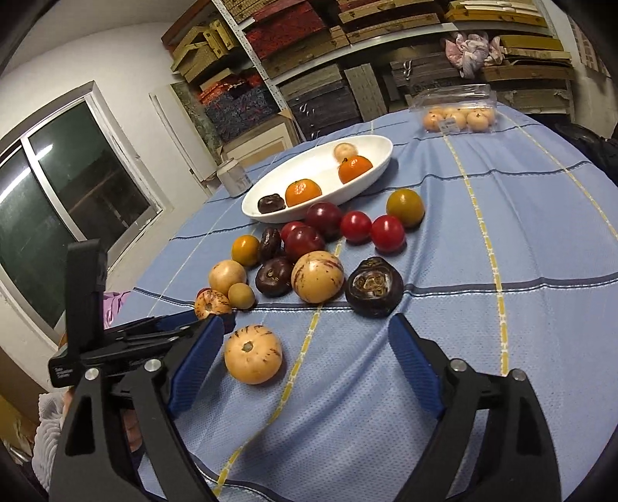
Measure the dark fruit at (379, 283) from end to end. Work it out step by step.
Actual span ≈ 4.3 cm
Edges: (355, 312), (393, 267)
Span in pixels = √((393 - 355)² + (312 - 267)²) = 59 px
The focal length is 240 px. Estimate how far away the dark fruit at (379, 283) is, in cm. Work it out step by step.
Depth = focal length × actual span / span in pixels = 240 × 4.3 / 59 = 17.5 cm
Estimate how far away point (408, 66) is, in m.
0.88
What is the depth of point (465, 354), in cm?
11.1
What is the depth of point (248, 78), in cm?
142.6
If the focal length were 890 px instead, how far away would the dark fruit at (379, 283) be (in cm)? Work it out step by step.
Depth = focal length × actual span / span in pixels = 890 × 4.3 / 59 = 64.9 cm
